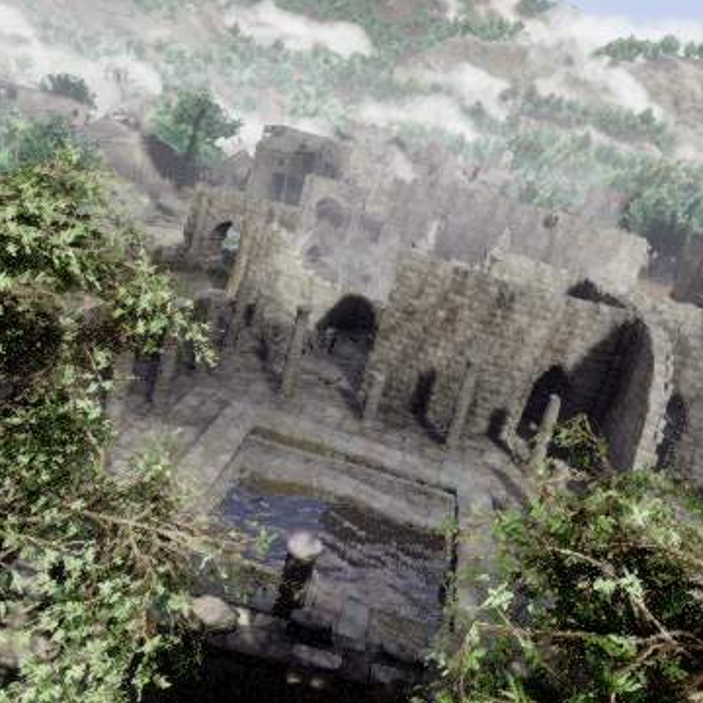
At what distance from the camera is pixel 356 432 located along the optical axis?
24.9 meters

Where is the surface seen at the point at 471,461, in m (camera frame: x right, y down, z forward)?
(4.80, 4.33, 25.06)

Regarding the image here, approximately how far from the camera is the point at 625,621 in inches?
104

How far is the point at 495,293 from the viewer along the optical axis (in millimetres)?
26060

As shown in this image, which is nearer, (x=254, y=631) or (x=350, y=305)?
(x=254, y=631)

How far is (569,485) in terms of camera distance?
82.3 feet

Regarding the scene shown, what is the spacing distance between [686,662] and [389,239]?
7260cm

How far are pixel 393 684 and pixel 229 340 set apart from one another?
22.5 meters

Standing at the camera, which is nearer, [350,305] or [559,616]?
[559,616]

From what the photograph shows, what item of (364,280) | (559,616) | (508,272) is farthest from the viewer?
(364,280)

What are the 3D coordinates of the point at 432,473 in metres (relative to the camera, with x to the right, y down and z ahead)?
(2.93, 4.28, 22.69)

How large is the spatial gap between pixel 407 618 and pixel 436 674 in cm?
741

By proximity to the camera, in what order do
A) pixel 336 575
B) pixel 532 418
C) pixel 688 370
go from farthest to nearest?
pixel 532 418, pixel 688 370, pixel 336 575

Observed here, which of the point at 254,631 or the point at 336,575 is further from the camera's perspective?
the point at 336,575

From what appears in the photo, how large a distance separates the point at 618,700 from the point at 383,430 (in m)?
24.0

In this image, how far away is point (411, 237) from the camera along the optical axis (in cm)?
7541

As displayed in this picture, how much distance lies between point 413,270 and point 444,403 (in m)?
6.20

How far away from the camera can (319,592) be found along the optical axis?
15824mm

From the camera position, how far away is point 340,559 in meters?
18.2

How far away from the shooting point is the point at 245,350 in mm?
30354

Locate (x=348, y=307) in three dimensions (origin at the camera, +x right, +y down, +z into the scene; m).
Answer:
(-0.12, -2.67, 37.40)

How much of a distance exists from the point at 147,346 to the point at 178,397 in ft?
60.2

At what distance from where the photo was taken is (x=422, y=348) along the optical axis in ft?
89.6
